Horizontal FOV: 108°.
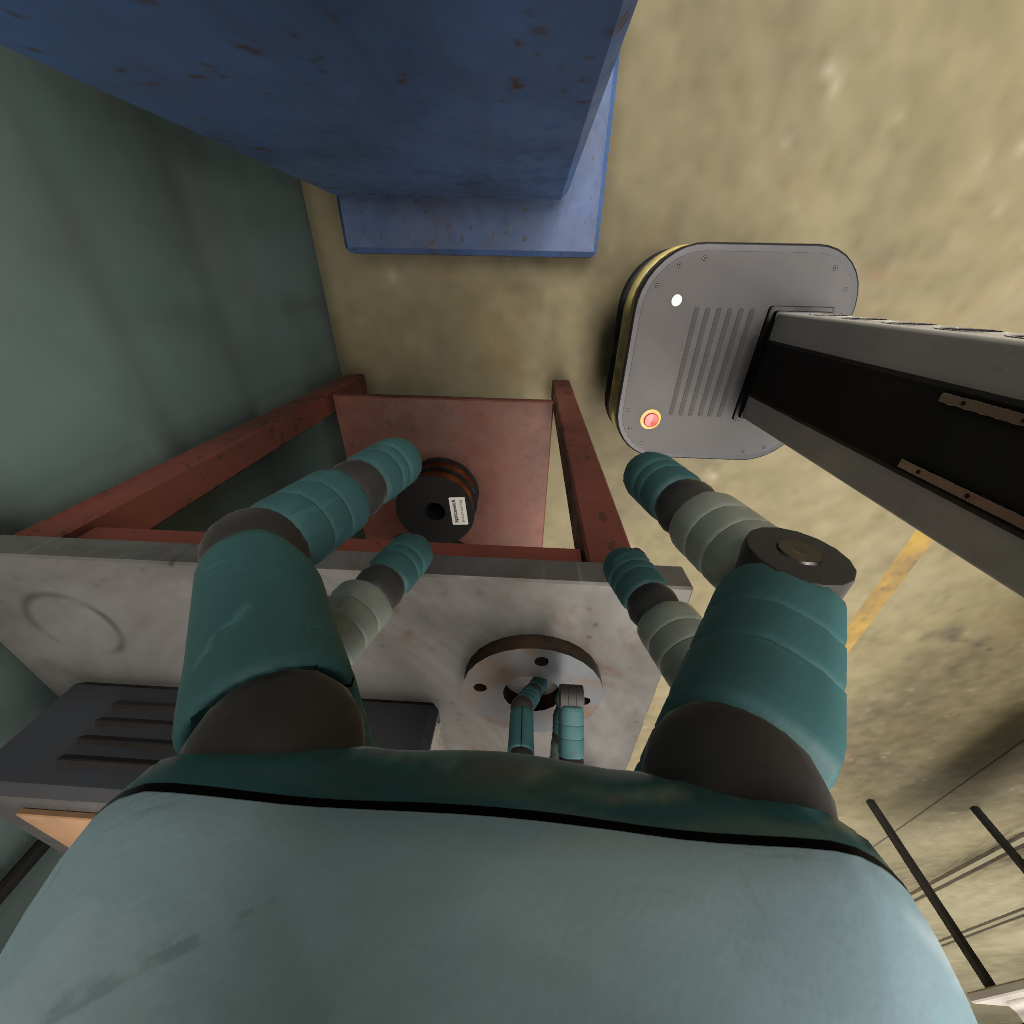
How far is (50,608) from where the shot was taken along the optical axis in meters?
0.363

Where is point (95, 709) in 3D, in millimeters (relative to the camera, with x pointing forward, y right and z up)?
(393, -442, -210)

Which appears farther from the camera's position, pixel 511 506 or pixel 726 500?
pixel 511 506

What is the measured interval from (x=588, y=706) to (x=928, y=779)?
3172 millimetres

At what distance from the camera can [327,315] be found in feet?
3.291

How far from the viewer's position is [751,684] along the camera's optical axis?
0.148 ft

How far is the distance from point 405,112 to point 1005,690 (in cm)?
295.4

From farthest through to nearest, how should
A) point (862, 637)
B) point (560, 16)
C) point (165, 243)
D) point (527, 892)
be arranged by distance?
1. point (862, 637)
2. point (165, 243)
3. point (560, 16)
4. point (527, 892)

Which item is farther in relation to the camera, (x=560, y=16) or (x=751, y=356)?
(x=751, y=356)

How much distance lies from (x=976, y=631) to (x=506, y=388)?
211.9 cm

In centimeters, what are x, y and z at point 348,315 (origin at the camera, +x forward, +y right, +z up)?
(100.9, -44.6, 53.6)

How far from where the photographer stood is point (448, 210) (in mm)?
833

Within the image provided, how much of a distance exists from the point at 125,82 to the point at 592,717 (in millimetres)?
791

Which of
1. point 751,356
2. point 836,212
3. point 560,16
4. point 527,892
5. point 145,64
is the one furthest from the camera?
point 836,212

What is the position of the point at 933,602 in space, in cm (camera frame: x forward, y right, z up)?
(143.2, 163.1, -35.0)

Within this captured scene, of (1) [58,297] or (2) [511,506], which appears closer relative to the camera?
(1) [58,297]

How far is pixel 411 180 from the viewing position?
675mm

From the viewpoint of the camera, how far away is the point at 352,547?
395 mm

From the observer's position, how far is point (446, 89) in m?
0.354

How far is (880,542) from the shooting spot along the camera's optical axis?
1302 millimetres

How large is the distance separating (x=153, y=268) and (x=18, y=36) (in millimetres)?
287

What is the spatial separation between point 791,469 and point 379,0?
1.366 m

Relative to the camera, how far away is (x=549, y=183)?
0.674 m
